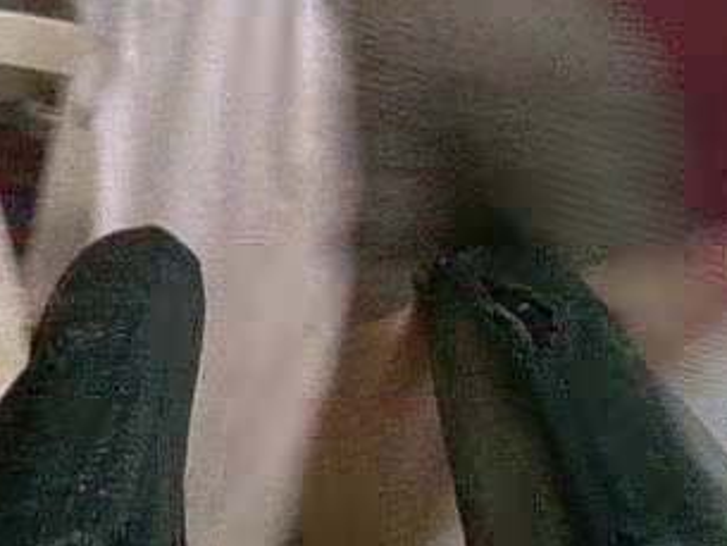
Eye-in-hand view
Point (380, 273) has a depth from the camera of 10.4 centimeters.
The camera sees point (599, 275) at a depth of 9.8 centimeters.
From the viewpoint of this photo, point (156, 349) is 7.6 centimeters away.
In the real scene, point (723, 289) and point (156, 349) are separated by 5.9 centimeters, point to point.
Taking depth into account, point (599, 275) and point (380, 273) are 2.2 centimeters apart.
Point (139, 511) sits 6.3 centimeters from the camera.
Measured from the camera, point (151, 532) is 6.3 centimeters away.
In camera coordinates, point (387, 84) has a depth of 10.2 centimeters.
